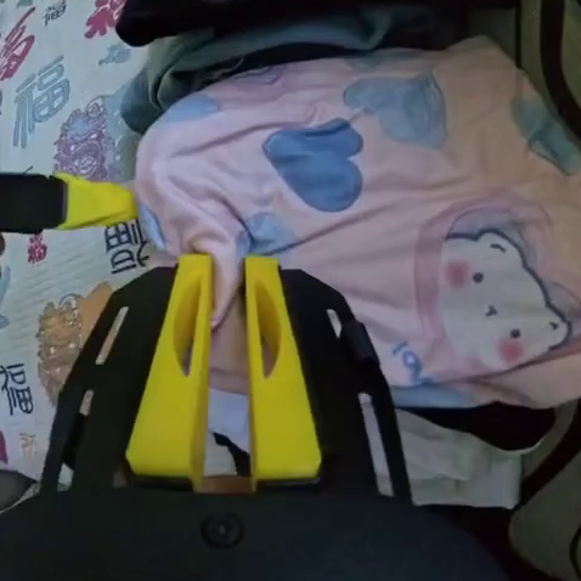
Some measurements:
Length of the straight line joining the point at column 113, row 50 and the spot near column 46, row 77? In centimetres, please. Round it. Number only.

14

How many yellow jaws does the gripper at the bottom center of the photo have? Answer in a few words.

Two jaws

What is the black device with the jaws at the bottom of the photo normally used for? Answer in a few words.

Grasping and picking up objects

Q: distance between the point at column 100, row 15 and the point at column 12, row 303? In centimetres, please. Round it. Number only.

49

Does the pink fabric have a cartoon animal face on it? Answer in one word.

Yes

